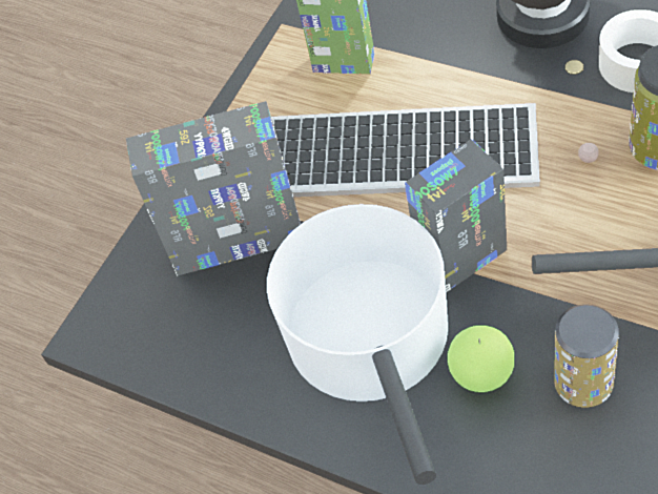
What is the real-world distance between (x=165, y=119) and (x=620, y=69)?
1.27 meters

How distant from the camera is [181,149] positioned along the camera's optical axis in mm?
1388

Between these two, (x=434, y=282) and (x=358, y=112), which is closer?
(x=434, y=282)

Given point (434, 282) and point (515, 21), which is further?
point (515, 21)

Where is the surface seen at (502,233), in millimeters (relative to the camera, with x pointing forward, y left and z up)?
(1462, -209, 16)

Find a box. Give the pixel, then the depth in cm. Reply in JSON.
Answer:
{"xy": [461, 209], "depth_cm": 136.8}

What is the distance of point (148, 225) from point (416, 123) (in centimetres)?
37.6

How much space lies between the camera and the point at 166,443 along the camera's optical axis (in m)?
2.18

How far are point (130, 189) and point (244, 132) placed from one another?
1178 mm

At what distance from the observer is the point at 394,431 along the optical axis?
4.535 feet

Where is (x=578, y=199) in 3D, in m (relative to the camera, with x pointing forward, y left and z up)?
(1.525, -0.313, 0.060)

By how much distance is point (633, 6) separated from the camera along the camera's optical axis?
5.558 feet

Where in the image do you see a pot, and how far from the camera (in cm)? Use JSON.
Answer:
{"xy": [364, 306], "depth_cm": 147.7}

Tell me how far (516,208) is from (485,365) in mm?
267

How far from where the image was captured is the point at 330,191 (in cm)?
157.5

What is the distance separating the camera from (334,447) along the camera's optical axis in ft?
4.53

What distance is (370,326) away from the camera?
146.0 cm

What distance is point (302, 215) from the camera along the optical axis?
157.2 centimetres

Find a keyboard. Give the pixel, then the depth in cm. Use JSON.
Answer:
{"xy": [402, 146], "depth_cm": 159.1}
